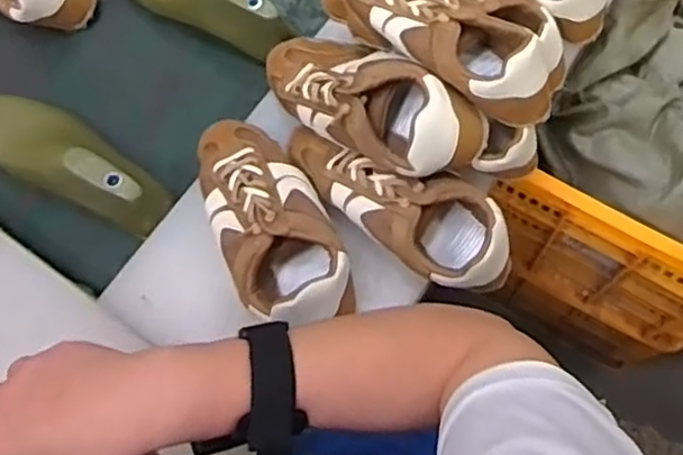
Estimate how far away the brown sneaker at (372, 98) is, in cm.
65.3
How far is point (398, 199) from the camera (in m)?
0.604
